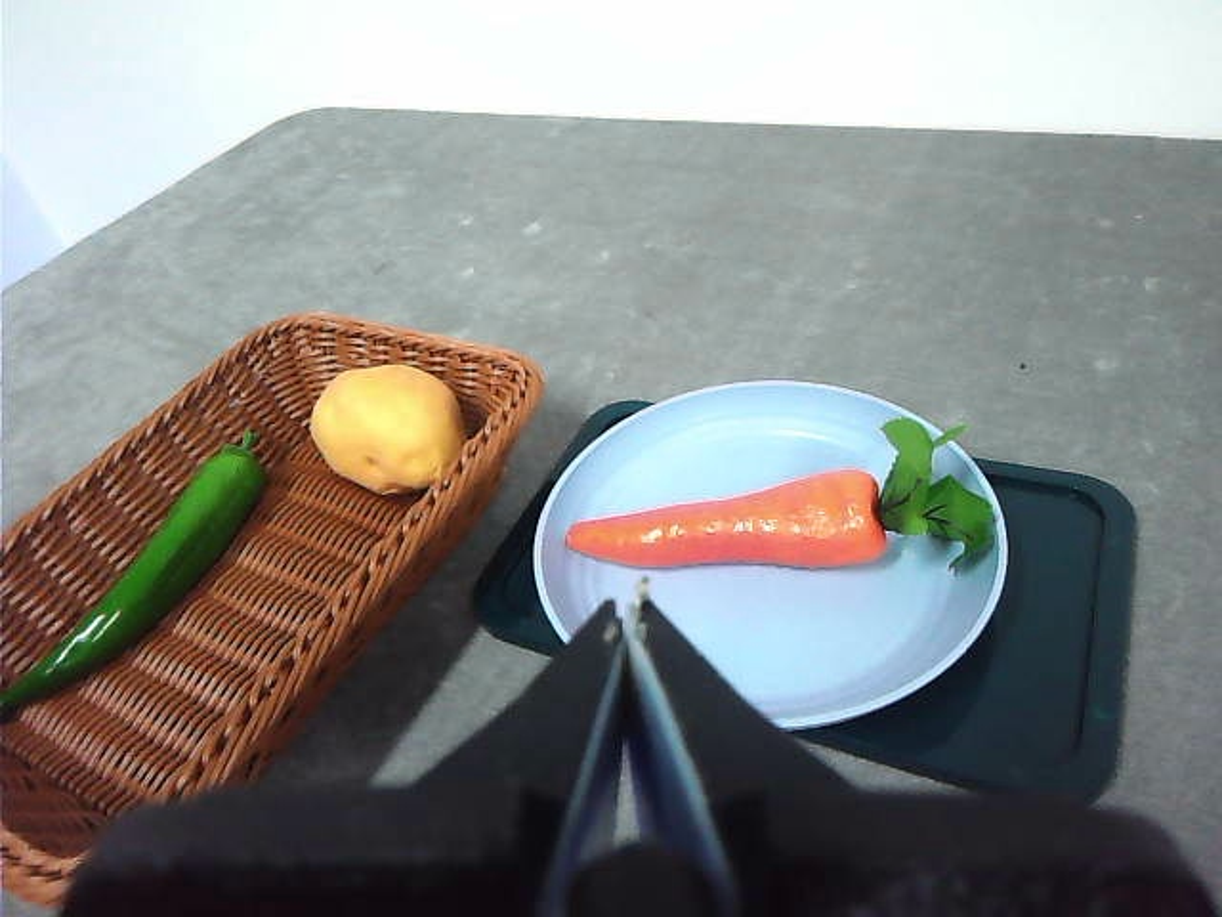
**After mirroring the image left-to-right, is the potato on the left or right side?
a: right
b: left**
a

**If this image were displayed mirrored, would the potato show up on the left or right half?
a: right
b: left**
a

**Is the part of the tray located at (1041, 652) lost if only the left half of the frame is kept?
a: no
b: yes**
b

